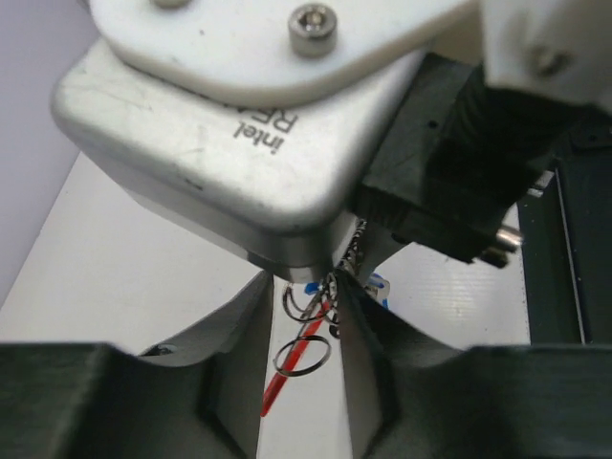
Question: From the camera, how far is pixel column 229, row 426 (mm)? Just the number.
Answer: 87

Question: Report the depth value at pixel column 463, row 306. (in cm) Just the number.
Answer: 31

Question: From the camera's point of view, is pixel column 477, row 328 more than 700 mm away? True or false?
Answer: false

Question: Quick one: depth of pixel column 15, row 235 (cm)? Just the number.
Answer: 59

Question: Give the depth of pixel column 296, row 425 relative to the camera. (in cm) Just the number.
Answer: 32

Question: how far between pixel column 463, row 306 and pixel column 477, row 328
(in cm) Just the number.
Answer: 2

